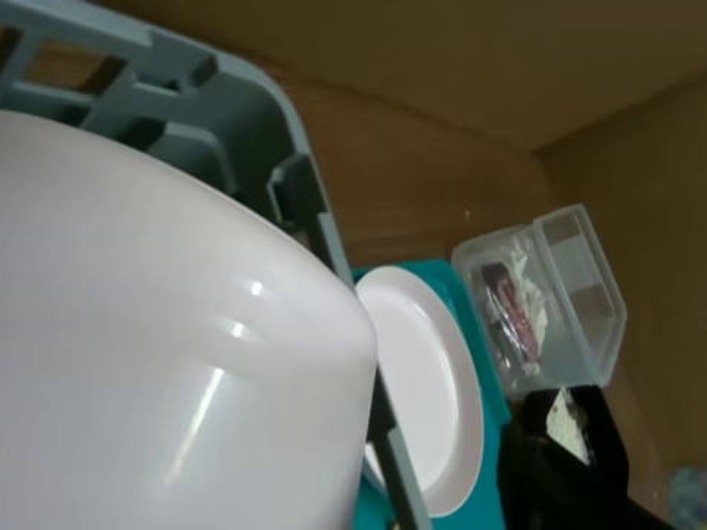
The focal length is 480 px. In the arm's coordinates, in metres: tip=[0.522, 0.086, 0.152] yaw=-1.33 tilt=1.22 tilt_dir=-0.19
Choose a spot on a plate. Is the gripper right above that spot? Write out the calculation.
Plate: pixel (424, 359)
Where the gripper would land: (64, 492)
Offset right in the picture ~ 0.255 m
Offset up in the picture ~ 0.132 m
Picture right, in the arm's axes = (cos(yaw), sin(yaw)) = (cos(-1.33), sin(-1.33)) = (0.238, -0.971)
Picture up, in the arm's axes = (-sin(yaw), cos(yaw)) = (0.971, 0.238)
Move = offset right * picture right + offset up * picture up = 0.255 * (0.238, -0.971) + 0.132 * (0.971, 0.238) = (0.189, -0.216) m
New position = tip + move = (0.522, 0.086) + (0.189, -0.216) = (0.711, -0.130) m
Length of the move = sqrt(0.189**2 + (-0.216)**2) = 0.287 m
Lined up (within 0.02 m)? 0.287 >= 0.02, so no
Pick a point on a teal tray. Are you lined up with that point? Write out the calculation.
Teal tray: pixel (376, 502)
Where the gripper would land: (64, 492)
Offset right in the picture ~ 0.193 m
Offset up in the picture ~ 0.014 m (measured in the arm's xy plane; from this camera angle, the point appears below the landing spot)
Picture right, in the arm's axes = (cos(yaw), sin(yaw)) = (cos(-1.33), sin(-1.33)) = (0.238, -0.971)
Picture up, in the arm's axes = (-sin(yaw), cos(yaw)) = (0.971, 0.238)
Move = offset right * picture right + offset up * picture up = 0.193 * (0.238, -0.971) + 0.014 * (0.971, 0.238) = (0.060, -0.184) m
New position = tip + move = (0.522, 0.086) + (0.060, -0.184) = (0.582, -0.098) m
Length of the move = sqrt(0.060**2 + (-0.184)**2) = 0.194 m
Lined up (within 0.02 m)? 0.194 >= 0.02, so no
